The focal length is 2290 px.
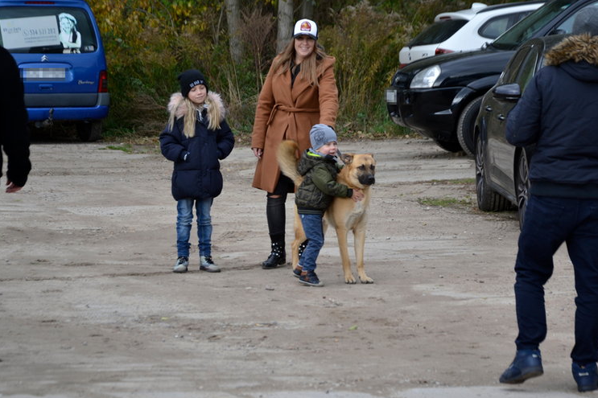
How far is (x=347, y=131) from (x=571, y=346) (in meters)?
27.9

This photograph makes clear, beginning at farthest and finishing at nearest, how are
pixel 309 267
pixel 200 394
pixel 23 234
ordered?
pixel 23 234
pixel 309 267
pixel 200 394

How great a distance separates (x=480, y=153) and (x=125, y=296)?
8.27 m

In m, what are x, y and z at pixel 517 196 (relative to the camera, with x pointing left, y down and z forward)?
(-1.81, -0.02, 18.98)

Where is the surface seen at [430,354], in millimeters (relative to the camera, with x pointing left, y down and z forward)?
(-660, 781, 11466)

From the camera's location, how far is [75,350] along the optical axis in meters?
11.6

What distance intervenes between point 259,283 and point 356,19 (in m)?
26.7

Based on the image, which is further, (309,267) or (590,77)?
(309,267)

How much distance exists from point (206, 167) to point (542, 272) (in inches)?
240

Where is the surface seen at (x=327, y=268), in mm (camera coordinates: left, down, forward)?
(-207, 509, 16858)

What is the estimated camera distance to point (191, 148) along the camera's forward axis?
16.3m

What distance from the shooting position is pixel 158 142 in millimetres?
38442

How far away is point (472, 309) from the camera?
13646 millimetres

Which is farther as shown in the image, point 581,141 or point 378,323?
point 378,323

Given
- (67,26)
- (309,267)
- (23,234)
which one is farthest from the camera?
(67,26)

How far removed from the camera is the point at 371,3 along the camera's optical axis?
5170 centimetres

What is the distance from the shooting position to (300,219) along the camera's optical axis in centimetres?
1570

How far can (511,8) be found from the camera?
112 ft

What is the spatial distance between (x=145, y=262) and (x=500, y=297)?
399cm

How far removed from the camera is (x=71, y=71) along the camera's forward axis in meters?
36.1

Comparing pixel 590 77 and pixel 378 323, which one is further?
pixel 378 323

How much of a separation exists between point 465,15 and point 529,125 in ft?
81.2

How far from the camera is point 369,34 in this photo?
41226 mm
